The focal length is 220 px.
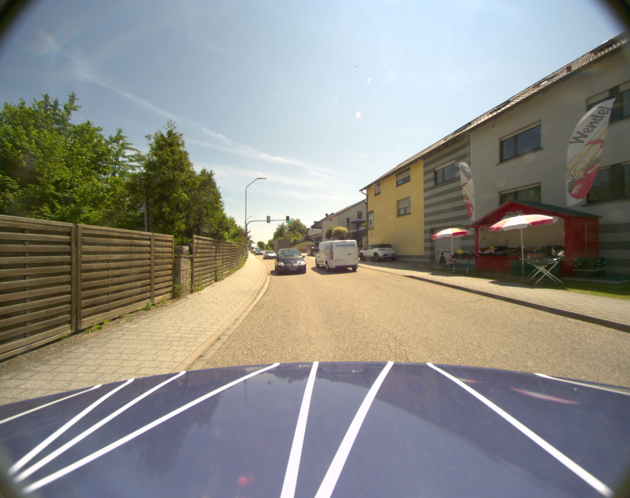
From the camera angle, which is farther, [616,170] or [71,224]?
[71,224]

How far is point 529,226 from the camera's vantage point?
6.99 metres

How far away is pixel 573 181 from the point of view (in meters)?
7.47

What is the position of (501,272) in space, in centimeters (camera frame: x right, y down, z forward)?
(806, 90, 962)

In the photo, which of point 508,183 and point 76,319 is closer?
point 76,319

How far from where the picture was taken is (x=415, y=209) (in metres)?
17.2

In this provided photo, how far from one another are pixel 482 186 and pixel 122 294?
15.9 metres

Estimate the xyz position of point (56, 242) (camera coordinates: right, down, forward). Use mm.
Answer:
(-4018, -140, 3420)

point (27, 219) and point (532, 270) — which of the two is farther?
point (27, 219)

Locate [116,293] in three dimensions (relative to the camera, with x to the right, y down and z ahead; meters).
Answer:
(-4.10, 0.86, 4.54)

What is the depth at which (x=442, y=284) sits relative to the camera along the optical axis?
8235 mm

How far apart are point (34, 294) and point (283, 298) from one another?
5.40 m

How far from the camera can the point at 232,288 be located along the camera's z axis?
879 cm

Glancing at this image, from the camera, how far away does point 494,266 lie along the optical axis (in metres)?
9.88

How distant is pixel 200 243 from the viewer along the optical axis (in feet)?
25.9

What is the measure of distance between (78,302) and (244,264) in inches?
605

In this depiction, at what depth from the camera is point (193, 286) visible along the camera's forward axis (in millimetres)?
7260

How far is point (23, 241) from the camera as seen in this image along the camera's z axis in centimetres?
305

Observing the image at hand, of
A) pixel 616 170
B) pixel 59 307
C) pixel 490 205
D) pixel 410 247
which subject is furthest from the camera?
pixel 410 247

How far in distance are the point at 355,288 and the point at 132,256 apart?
23.0 feet

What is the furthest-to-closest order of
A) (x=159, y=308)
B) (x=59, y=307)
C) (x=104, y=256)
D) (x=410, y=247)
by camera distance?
1. (x=410, y=247)
2. (x=159, y=308)
3. (x=104, y=256)
4. (x=59, y=307)

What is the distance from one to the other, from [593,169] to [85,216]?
18682 mm

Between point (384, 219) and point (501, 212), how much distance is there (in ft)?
39.5
